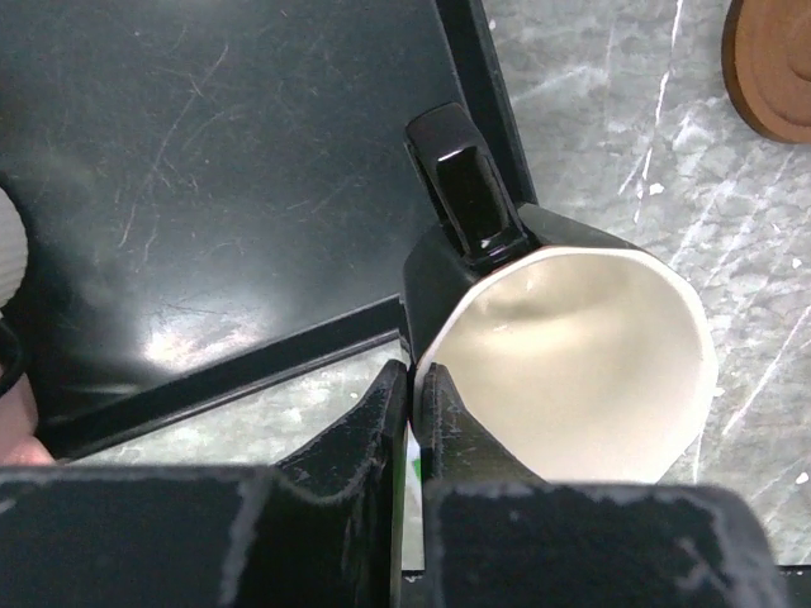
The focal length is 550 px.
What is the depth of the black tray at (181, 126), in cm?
26.2
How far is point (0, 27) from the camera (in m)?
0.238
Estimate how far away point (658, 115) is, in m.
0.303
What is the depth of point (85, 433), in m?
0.276
